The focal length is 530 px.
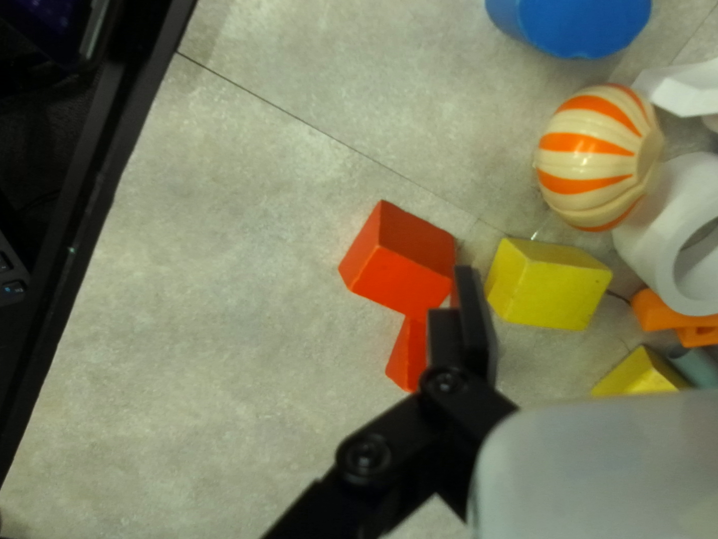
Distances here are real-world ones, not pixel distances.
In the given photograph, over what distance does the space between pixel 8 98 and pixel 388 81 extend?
3.654ft

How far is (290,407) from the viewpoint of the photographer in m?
0.296

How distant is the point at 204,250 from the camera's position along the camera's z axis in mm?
245

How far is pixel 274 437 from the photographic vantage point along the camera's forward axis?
0.307 metres

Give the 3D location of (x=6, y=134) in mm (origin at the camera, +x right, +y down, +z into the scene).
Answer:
(-681, -261, 1103)

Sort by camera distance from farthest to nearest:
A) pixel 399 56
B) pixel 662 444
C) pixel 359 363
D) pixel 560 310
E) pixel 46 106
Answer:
1. pixel 46 106
2. pixel 359 363
3. pixel 560 310
4. pixel 399 56
5. pixel 662 444

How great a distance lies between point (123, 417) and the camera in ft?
0.959

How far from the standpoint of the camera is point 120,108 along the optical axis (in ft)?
0.700

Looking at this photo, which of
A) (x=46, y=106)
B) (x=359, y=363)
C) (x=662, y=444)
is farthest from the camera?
(x=46, y=106)

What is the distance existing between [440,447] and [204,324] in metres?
0.187

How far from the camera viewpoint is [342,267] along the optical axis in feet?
0.797

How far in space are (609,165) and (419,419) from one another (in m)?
0.127

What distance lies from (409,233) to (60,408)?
0.202 meters

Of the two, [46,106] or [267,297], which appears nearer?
[267,297]

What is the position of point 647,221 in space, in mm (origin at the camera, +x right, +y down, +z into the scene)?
(123, -20, 218)

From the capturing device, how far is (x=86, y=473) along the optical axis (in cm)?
31.2

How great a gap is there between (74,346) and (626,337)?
11.16 inches

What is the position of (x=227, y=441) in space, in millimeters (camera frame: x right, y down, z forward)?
(-73, 96, 306)

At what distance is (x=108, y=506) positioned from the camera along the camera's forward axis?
327mm

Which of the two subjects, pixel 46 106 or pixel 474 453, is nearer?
pixel 474 453

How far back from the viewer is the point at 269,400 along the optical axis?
11.50 inches

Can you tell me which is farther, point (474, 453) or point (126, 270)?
point (126, 270)
